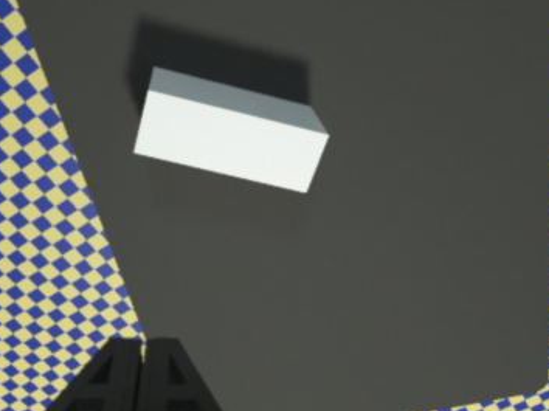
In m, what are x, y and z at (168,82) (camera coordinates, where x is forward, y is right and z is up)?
(0.212, -0.044, 0.050)

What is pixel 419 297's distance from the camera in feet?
1.02

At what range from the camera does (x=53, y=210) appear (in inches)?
10.09

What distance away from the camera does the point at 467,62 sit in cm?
24.7

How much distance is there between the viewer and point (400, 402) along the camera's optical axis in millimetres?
351

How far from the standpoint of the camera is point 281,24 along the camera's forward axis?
22.6 centimetres

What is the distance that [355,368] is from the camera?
1.090ft

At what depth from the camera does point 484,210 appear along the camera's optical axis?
288 mm

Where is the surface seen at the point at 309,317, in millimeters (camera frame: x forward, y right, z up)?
(308, 18, -62)

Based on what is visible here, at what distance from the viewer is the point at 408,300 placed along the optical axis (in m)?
0.31
